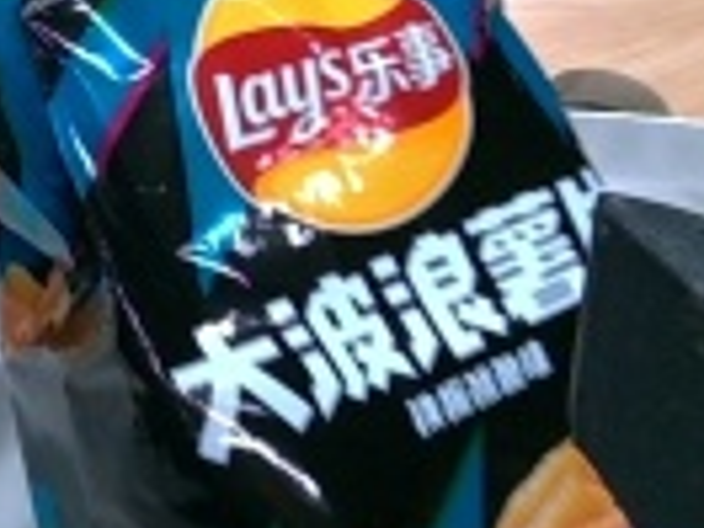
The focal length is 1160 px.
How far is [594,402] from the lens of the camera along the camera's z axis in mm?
106

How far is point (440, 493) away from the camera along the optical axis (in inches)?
8.31

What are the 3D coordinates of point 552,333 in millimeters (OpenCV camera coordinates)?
(36, 13, 230)

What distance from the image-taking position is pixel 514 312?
226 millimetres

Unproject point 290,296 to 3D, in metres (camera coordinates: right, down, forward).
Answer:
(-0.011, 0.005, 0.204)

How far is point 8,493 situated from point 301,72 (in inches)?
5.38

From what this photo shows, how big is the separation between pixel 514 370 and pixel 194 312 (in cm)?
6.3

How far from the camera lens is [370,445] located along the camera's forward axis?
20.2 centimetres

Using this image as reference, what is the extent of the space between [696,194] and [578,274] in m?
0.100

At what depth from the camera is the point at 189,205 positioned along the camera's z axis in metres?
0.199

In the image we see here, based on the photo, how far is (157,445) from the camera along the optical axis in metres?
0.192

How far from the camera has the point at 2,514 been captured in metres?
0.278

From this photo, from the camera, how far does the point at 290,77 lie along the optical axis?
0.214m

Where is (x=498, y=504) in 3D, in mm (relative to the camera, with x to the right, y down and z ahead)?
(25, 43, 221)

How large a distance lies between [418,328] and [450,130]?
0.040 meters

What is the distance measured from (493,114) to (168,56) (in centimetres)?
6.8

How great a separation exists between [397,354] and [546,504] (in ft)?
0.143

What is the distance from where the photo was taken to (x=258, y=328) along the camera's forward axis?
0.199 meters
